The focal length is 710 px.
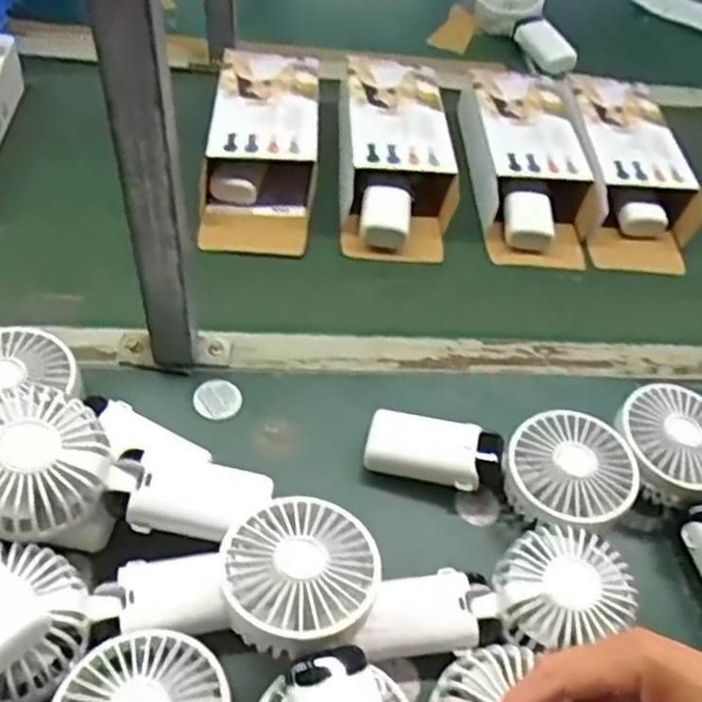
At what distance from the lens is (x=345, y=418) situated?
0.529 m

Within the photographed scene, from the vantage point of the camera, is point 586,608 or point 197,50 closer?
point 586,608

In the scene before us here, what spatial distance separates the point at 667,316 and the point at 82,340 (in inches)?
20.23

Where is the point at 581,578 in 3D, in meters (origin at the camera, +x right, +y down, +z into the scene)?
(0.139, 0.137, 0.411)

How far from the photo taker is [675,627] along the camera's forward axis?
44.2 centimetres

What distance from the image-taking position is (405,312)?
25.12 inches

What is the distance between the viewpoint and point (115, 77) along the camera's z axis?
374mm

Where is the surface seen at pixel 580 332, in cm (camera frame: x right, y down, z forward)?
(21.4, -1.7, 65.5)

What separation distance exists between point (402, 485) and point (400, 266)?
9.22 inches

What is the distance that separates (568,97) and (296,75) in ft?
0.940

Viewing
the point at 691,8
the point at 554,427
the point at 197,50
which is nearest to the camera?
the point at 554,427

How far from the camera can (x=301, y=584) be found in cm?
37.0

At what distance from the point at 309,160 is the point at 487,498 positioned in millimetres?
338

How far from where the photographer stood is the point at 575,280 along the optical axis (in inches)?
26.07

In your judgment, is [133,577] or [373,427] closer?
[133,577]

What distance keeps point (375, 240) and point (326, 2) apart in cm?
68.4

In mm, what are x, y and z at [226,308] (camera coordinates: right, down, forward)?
(-101, -33, 585)

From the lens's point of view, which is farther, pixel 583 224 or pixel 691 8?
pixel 691 8

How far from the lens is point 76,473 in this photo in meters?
0.402

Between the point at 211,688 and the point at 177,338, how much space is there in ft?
0.801

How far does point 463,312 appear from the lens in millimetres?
648

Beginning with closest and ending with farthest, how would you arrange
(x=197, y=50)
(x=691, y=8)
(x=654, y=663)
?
(x=654, y=663) → (x=197, y=50) → (x=691, y=8)

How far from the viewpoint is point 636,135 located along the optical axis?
28.70 inches
